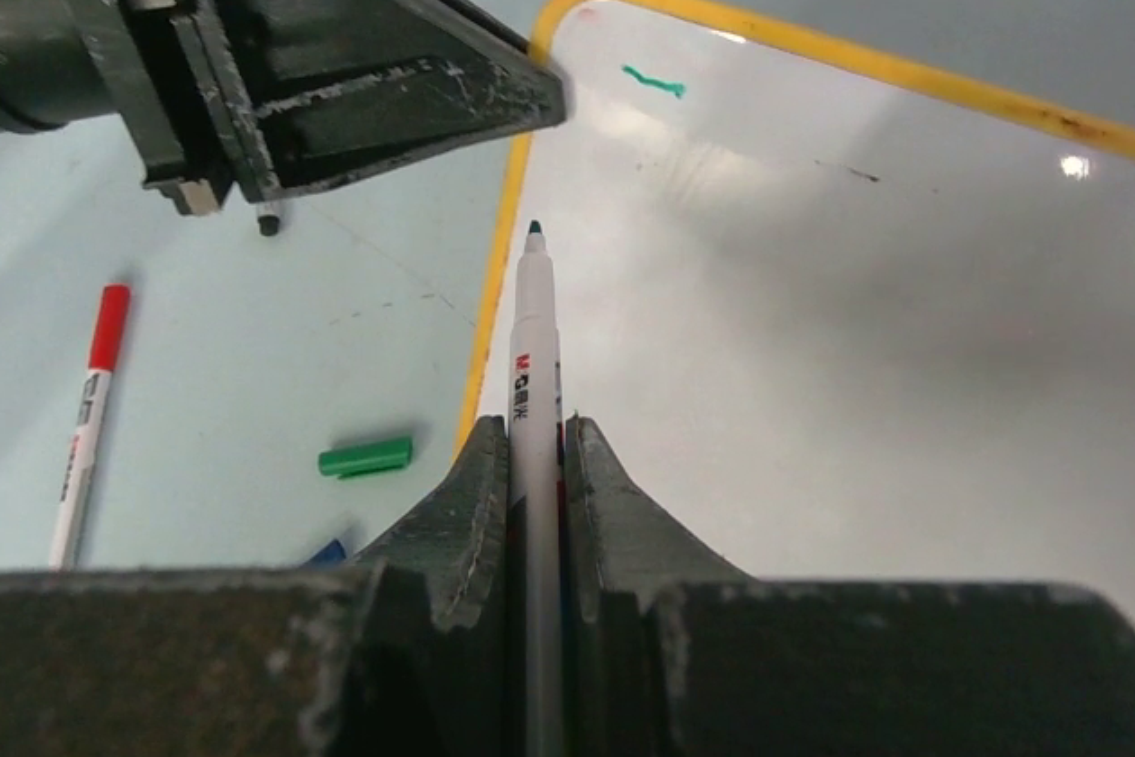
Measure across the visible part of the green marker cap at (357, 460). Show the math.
Real size ≈ 4.1 cm
Endpoints: (320, 467), (412, 451)
Apparent size = √((412 − 320)² + (467 − 451)²) = 93 px
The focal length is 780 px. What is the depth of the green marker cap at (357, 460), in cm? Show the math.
Distance = focal length × real size ÷ apparent size = 780 × 4.1 ÷ 93 = 34.4 cm
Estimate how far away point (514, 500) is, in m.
0.10
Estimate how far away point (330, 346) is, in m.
0.36
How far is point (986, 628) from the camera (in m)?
0.03
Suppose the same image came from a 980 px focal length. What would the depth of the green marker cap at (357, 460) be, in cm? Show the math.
Distance = focal length × real size ÷ apparent size = 980 × 4.1 ÷ 93 = 43.2 cm
